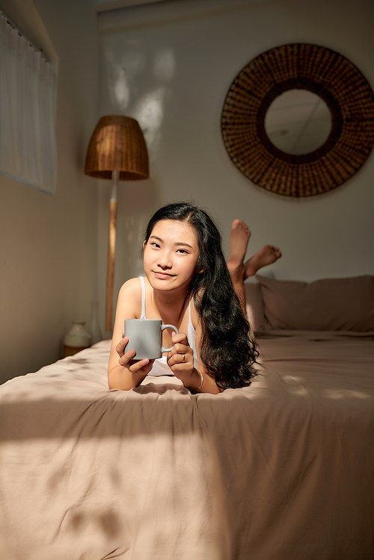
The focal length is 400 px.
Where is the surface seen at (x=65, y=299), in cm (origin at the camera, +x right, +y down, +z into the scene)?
(-84, 14, 275)

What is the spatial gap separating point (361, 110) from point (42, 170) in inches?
89.3

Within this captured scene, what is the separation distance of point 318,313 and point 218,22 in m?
2.40

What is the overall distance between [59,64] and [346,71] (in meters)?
2.02

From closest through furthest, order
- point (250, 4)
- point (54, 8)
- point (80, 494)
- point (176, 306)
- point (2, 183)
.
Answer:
point (80, 494), point (176, 306), point (2, 183), point (54, 8), point (250, 4)

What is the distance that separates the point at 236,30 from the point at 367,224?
1.80m

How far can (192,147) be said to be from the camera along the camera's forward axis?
3172 millimetres

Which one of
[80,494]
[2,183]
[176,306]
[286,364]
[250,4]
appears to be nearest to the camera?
[80,494]

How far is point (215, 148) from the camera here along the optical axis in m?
3.13

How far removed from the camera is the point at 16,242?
216 centimetres

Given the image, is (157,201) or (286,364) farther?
(157,201)

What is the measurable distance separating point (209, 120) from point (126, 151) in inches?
32.8

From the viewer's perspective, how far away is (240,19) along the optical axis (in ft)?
10.0

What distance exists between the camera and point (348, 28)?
292 cm

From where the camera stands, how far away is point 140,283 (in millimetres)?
1371

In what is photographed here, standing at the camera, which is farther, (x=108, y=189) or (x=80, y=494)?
(x=108, y=189)

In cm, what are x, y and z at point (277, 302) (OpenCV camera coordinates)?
(57, 14, 249)

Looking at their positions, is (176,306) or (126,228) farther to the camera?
(126,228)

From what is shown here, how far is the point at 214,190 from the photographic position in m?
3.14

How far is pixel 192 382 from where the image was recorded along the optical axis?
1.14 metres

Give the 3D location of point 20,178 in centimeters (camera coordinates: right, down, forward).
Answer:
(-92, -56, 219)

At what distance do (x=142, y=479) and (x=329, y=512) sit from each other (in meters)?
0.44

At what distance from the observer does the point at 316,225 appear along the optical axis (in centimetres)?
301
